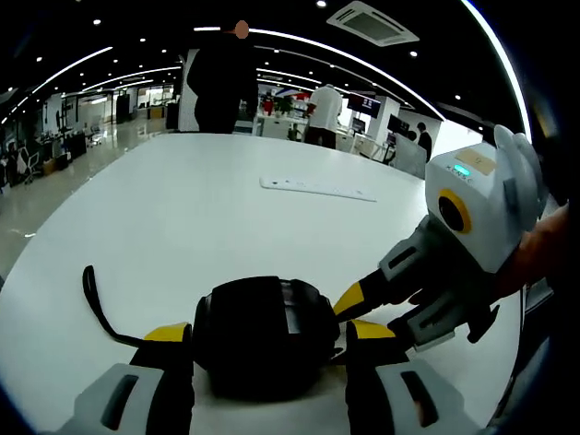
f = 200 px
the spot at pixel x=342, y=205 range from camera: 40 centimeters
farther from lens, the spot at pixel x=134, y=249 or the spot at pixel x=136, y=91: the spot at pixel x=136, y=91
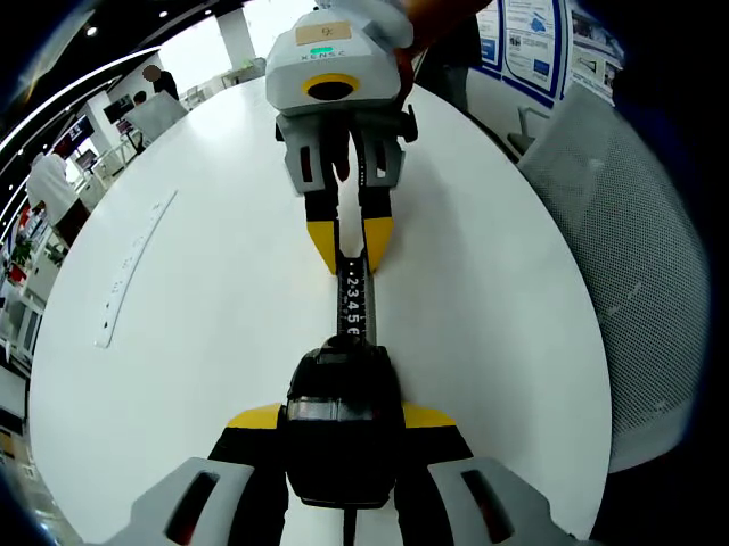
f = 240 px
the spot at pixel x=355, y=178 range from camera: 27 centimeters
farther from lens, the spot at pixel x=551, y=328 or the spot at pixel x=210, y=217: the spot at pixel x=210, y=217
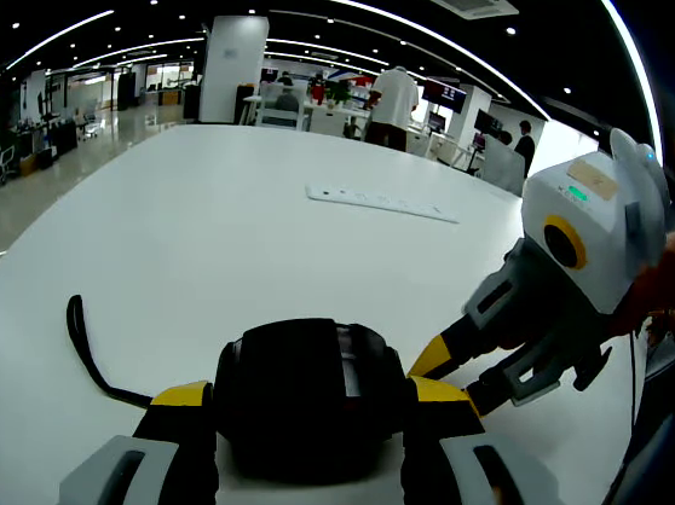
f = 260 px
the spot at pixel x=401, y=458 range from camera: 12 centimeters
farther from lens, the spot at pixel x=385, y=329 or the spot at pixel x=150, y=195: the spot at pixel x=150, y=195
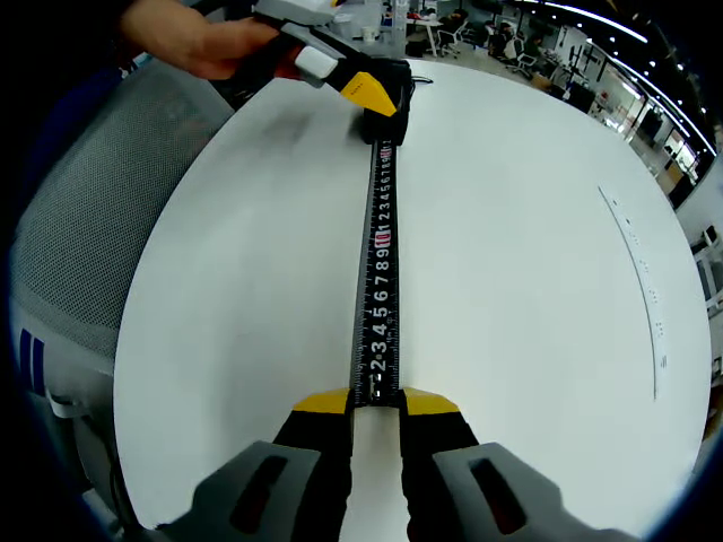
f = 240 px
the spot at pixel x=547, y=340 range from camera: 13 centimeters
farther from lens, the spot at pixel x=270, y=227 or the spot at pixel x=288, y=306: the spot at pixel x=270, y=227
